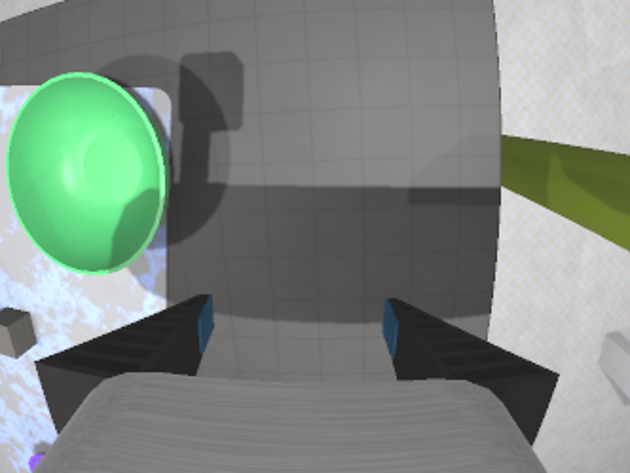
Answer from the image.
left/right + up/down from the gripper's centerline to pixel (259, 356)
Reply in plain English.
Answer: Slide 3.3 centimeters left and 11.4 centimeters down.
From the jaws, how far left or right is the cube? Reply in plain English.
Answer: Roughly 27.0 centimeters left.
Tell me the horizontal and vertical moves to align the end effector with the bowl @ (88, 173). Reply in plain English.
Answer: Move 16.7 centimeters left and 3.3 centimeters up.
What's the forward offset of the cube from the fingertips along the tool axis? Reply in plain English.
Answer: Something like 13.4 centimeters.
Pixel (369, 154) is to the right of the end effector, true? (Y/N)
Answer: Y
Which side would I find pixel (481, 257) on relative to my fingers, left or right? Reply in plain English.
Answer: The answer is right.
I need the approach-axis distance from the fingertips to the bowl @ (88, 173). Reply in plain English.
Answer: 15.2 centimeters.
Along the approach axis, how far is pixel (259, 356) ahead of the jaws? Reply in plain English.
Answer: It's 14.7 centimeters.
